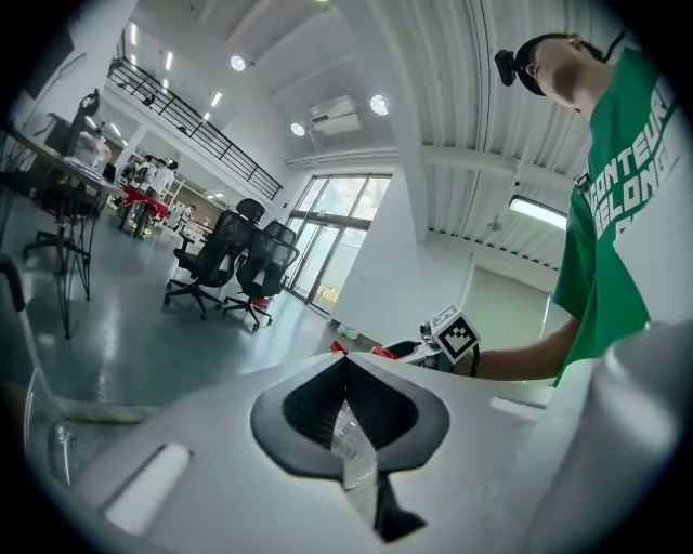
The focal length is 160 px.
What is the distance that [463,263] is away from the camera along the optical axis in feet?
8.920

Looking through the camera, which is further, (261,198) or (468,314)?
(261,198)

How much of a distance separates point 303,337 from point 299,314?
1076 millimetres

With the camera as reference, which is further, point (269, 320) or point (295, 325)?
point (295, 325)

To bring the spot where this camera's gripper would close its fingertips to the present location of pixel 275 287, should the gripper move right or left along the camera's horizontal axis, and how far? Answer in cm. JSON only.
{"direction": "left", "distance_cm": 79.5}

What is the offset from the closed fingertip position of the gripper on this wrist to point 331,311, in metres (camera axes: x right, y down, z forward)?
(-0.337, 0.801, 3.518)

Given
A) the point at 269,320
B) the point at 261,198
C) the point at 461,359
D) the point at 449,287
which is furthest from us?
the point at 261,198

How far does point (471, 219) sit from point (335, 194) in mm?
4205

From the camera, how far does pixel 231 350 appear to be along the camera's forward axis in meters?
1.057

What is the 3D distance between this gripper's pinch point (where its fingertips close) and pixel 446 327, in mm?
197

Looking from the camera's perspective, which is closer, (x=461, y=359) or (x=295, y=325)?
(x=461, y=359)

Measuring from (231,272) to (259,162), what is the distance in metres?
5.848

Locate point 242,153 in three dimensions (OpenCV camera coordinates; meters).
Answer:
(-3.618, -4.173, 4.368)

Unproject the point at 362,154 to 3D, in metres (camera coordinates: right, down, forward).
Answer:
(0.466, -3.550, 4.257)

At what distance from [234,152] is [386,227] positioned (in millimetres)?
5636

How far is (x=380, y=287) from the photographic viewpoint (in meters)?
3.312

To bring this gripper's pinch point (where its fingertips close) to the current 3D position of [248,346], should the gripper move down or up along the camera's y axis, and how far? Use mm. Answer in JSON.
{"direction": "down", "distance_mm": 590}

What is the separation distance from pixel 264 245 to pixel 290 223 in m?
4.595

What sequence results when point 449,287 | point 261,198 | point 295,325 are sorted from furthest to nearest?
1. point 261,198
2. point 449,287
3. point 295,325

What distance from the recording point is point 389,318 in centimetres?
305.4

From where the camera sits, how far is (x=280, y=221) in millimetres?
5534

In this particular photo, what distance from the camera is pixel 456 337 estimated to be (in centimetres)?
22.4

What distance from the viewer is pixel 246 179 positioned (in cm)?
491.7

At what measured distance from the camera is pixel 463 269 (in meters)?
2.693

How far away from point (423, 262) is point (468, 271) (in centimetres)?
86.2

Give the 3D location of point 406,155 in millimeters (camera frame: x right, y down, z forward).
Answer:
(645, -1270, 1486)

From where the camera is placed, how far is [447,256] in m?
2.886
